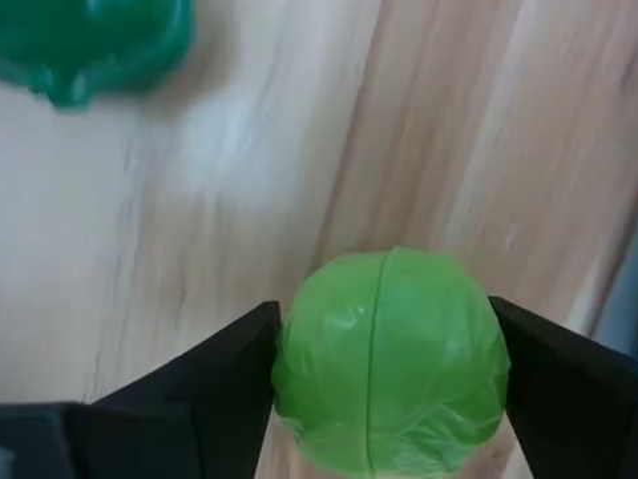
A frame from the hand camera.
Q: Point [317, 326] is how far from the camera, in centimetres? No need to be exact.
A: about 8 centimetres
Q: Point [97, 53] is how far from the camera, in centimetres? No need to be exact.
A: about 8 centimetres
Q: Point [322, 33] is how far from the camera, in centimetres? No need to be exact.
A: about 11 centimetres
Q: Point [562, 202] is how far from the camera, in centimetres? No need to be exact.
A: about 12 centimetres
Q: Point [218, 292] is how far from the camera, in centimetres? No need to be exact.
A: about 12 centimetres
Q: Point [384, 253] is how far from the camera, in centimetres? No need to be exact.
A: about 9 centimetres
